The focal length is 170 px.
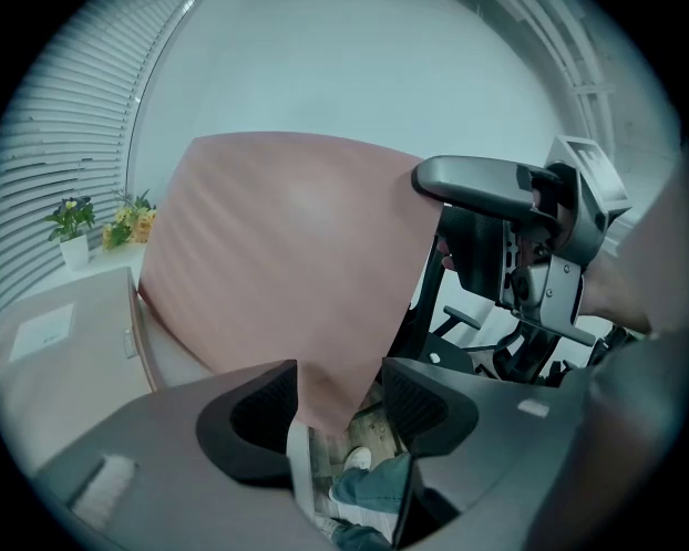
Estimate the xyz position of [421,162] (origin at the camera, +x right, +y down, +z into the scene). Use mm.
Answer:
(52, -76, 94)

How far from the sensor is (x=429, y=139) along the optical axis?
0.588 metres

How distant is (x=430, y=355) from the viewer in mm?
691

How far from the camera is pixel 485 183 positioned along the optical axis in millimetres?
74

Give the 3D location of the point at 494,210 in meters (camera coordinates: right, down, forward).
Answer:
(0.094, -0.041, 0.080)

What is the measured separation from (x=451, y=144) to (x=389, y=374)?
99.6cm

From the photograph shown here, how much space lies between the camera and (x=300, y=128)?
0.506 metres

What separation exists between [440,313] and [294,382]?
1215 millimetres

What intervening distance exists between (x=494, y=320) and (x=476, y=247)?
1808 millimetres

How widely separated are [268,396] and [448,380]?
8.1cm

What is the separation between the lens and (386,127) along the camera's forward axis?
0.548 meters

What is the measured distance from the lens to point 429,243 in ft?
0.350

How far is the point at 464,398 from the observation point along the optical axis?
1.76 inches

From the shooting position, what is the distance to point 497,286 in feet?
0.407

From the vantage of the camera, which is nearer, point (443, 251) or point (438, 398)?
point (438, 398)

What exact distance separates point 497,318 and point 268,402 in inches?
77.64

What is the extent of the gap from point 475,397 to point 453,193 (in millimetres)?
106

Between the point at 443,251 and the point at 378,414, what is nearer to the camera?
the point at 443,251

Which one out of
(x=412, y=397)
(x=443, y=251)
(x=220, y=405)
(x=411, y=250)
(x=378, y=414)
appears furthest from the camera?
(x=378, y=414)

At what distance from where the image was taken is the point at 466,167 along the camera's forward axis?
7.8cm

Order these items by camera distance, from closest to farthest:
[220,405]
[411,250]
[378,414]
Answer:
[220,405]
[411,250]
[378,414]

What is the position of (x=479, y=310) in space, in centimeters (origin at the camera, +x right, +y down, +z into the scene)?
(111.7, 29.0, 115.8)

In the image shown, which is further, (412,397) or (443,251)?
(443,251)
